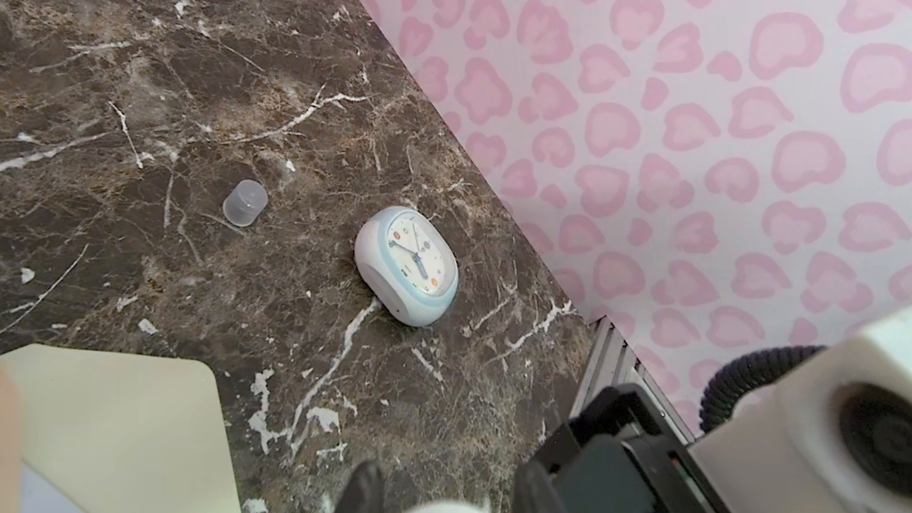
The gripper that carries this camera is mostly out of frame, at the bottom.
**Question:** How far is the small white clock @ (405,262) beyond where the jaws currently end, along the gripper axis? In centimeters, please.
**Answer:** 32.5 cm ahead.

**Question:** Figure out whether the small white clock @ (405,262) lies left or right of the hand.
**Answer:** Going by the photo, left.

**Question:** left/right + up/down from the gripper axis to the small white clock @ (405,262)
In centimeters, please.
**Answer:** Shift 3.0 cm left and 17.1 cm down.

